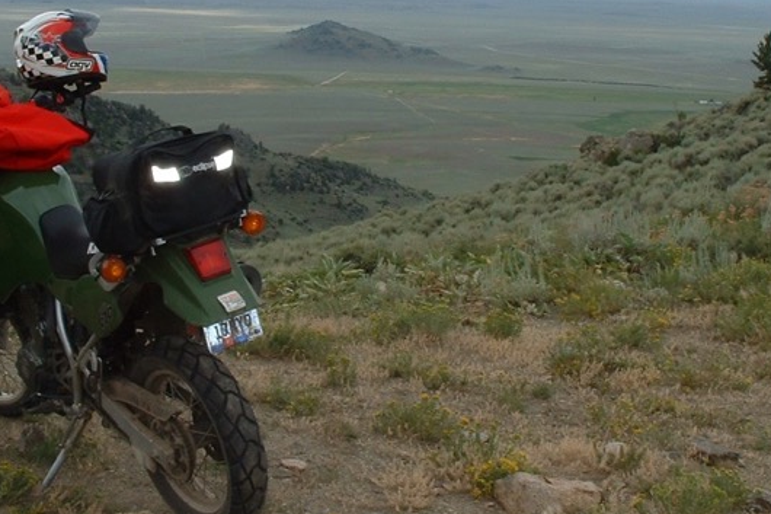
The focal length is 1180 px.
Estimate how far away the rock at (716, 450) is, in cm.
507.4
